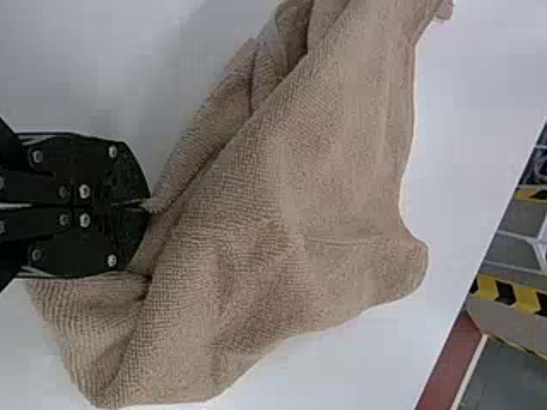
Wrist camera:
Query: does the towel near (291, 205) sit further than 10 centimetres away from the lens
Result: Yes
Query: Between pixel (347, 221) and pixel (173, 181), which is at greater depth?
Result: Pixel (347, 221) lies farther out.
Query: Depth reading at pixel (431, 115) (centimeters)?
Result: Maybe 37.1 centimetres.
Query: Is pixel (523, 385) farther from the camera than pixel (163, 171)?
Result: Yes
Query: the depth at pixel (436, 371) (centimeters)?
Result: Approximately 227.4 centimetres.
Query: For this image, determine the depth of pixel (303, 28). Report lengths in centimeters.
Result: About 23.9 centimetres.
Query: How far off is pixel (347, 221) from the towel near (291, 205) (centimeters)?
Result: Looks like 5.8 centimetres.
Query: Pixel (523, 385) to pixel (431, 115), how far (centimeters)?
Result: Roughly 411.6 centimetres.
